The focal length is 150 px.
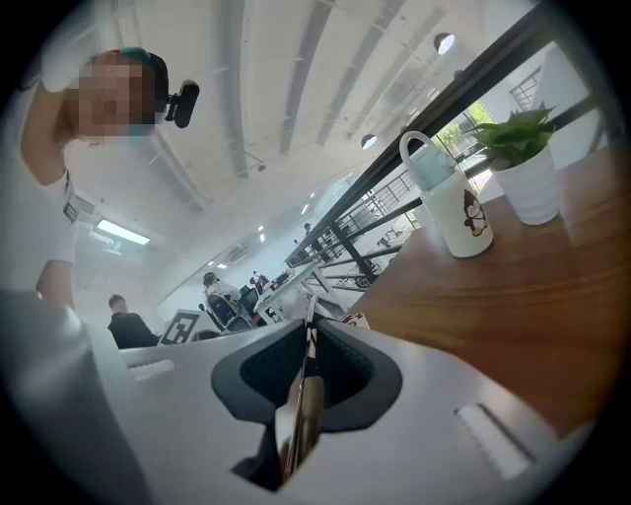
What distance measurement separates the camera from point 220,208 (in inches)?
136.05

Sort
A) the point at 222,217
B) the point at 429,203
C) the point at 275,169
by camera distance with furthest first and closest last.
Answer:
the point at 275,169, the point at 222,217, the point at 429,203

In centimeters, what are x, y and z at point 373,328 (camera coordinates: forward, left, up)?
(22.1, -9.9, -13.6)

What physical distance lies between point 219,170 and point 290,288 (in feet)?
10.643

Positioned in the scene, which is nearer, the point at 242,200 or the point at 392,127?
the point at 242,200

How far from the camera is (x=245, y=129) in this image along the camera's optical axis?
7.411 ft

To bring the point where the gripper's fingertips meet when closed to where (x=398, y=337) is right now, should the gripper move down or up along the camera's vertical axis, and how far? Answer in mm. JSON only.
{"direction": "down", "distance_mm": 71}

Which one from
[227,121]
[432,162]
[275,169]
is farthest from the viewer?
[275,169]

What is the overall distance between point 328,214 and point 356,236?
242 mm

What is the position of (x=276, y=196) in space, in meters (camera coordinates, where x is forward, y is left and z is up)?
(3.941, 1.025, 1.404)

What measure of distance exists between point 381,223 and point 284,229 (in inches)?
180.36

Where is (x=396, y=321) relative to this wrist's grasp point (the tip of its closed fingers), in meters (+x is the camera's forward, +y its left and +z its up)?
(0.092, -0.135, -0.060)

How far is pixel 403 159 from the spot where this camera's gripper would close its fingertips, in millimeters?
246

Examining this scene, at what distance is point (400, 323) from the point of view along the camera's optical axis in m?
0.190

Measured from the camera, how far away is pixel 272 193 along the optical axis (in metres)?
3.917

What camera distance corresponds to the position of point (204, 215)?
331.1 centimetres

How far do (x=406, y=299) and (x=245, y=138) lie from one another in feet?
11.724

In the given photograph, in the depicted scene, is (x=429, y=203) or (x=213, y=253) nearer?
(x=429, y=203)

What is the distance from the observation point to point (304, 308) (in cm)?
285.4

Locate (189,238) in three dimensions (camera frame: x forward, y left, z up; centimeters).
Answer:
(313.7, 313.4, 23.4)

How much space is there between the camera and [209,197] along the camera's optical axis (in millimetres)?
3284

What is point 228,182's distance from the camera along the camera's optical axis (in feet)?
11.494

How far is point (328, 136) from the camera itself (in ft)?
13.667

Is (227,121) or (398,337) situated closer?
(398,337)

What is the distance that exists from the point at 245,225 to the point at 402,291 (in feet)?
12.937

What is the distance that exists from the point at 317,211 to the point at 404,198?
3446 mm

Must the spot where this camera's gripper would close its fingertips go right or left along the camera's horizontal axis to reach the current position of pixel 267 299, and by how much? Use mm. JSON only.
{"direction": "left", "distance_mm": 428}
